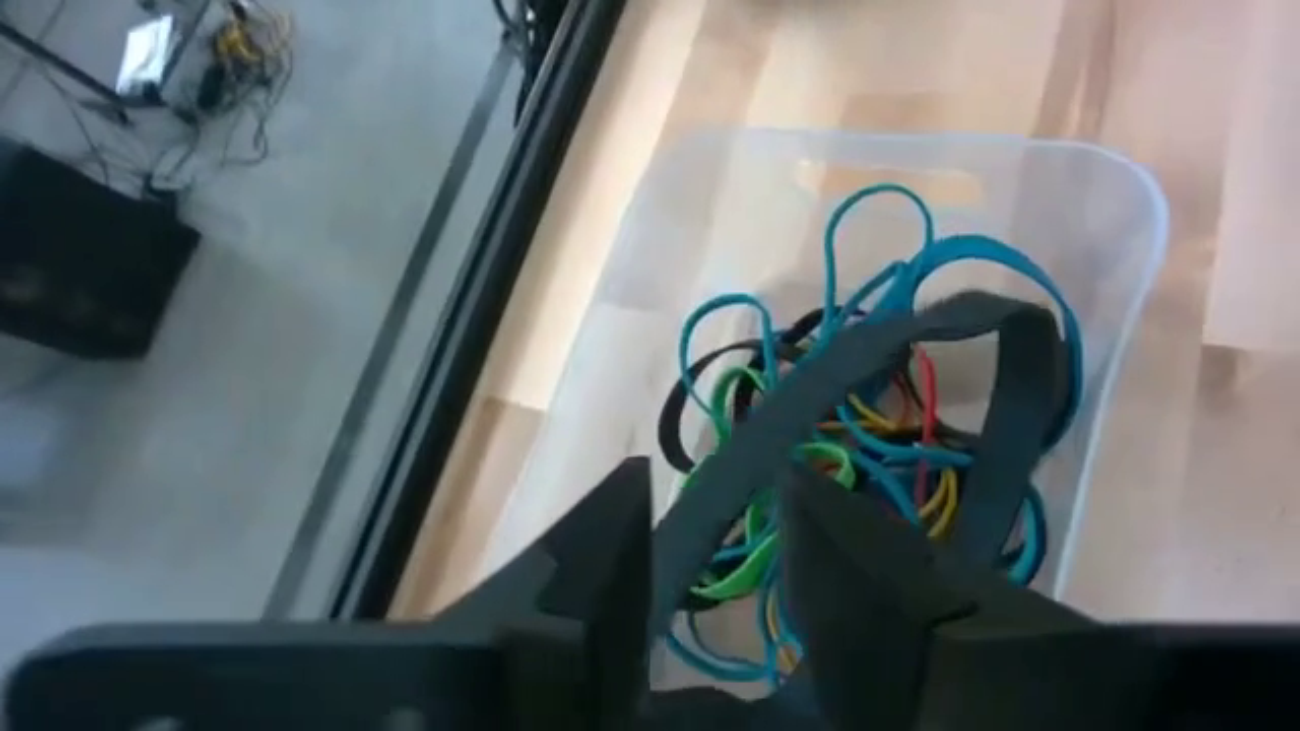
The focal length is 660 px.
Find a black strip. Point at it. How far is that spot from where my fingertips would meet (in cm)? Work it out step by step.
Where the fingertips would meet: at (716, 486), depth ≈ 11.0 cm
Black strip: at (502, 240), depth ≈ 32.1 cm
Forward = object depth − fingertip depth = 32.1 − 11.0 = 21.1 cm
Right of the fingertips ≈ -8.5 cm
Down from the fingertips ≈ -8.3 cm
Total distance = √(forward² + right² + down²) = √(21.1² + (-8.5)² + (-8.3)²) = 24.2 cm
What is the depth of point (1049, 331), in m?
0.180
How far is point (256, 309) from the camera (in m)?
1.959
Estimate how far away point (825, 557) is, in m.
0.081
